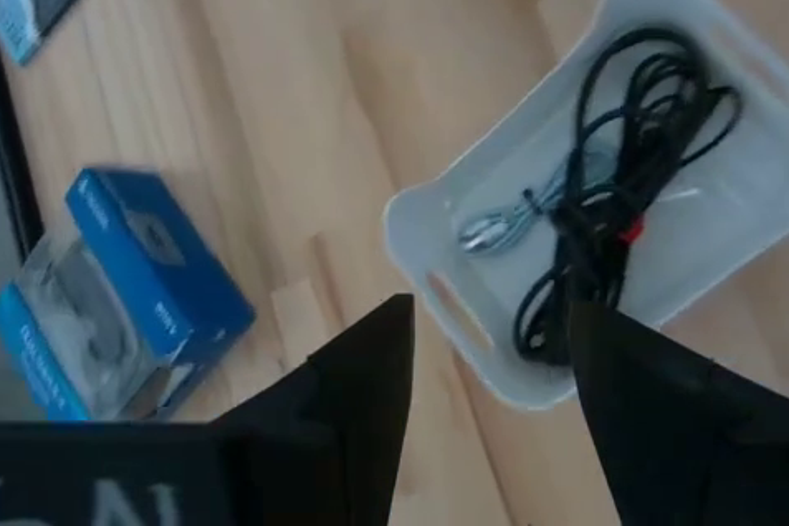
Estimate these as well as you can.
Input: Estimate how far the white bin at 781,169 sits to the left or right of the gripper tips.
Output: 17 centimeters to the right
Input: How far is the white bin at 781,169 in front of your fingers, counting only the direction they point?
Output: 19 centimeters
